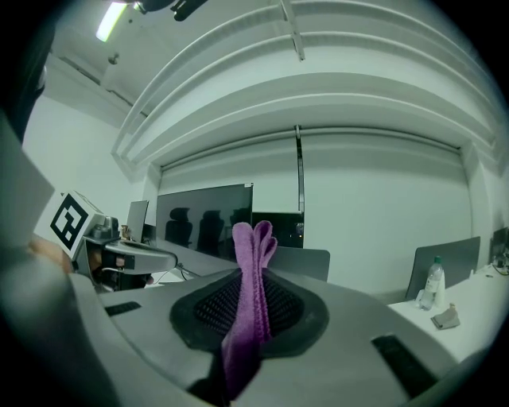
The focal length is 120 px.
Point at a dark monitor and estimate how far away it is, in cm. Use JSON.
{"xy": [196, 219], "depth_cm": 43.2}
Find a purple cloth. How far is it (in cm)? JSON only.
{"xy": [255, 246], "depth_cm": 11.6}
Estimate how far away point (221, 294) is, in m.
0.07
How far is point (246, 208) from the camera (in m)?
0.35
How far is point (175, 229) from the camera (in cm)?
48.8
